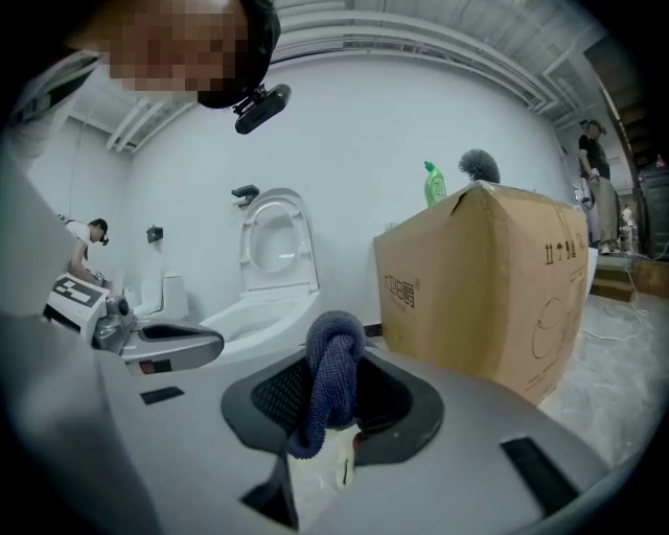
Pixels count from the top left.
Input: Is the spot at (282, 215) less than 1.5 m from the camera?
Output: Yep.
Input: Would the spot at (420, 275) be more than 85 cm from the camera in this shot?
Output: Nope.
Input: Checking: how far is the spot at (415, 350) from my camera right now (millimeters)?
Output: 439 mm.
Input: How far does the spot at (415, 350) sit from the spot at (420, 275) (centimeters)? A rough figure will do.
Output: 26 cm.
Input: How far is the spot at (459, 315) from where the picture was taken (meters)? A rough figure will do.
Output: 0.24 m.
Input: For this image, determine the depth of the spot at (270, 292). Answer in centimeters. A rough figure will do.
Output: 68 cm.
